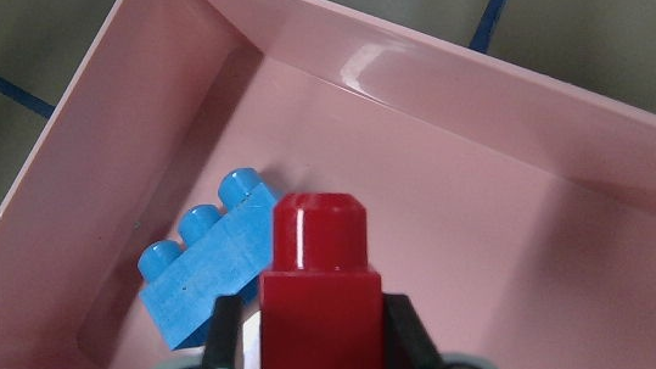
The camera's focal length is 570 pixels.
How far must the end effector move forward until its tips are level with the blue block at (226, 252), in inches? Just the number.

5.6

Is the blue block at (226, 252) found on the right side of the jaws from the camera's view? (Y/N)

N

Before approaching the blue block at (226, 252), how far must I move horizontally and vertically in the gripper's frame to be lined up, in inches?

left by 1.4 / down by 1.1

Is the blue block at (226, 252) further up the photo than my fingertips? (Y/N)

Y

